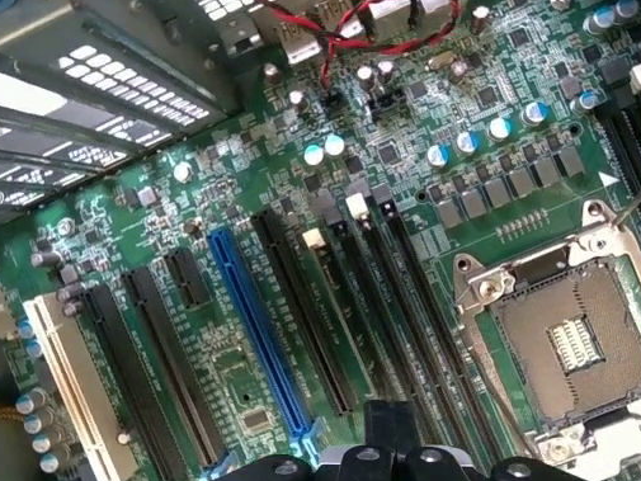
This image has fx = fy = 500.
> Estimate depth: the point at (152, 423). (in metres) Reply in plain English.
From the viewpoint of this photo, the point at (152, 423) is 0.218 m away.
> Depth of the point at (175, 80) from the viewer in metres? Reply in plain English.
The estimated depth of the point at (175, 80) from the camera is 0.161 m.
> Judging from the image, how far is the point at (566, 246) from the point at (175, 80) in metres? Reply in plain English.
The real-world distance between the point at (566, 246) and the point at (175, 80) is approximately 0.159 m.
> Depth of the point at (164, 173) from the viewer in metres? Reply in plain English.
The camera's distance to the point at (164, 173) comes out to 0.220 m.
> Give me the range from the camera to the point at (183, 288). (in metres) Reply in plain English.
Seen from the camera, the point at (183, 288) lies at a depth of 0.209 m.
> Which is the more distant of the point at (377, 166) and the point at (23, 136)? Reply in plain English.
Measured from the camera, the farther of the point at (377, 166) and the point at (23, 136) is the point at (377, 166).
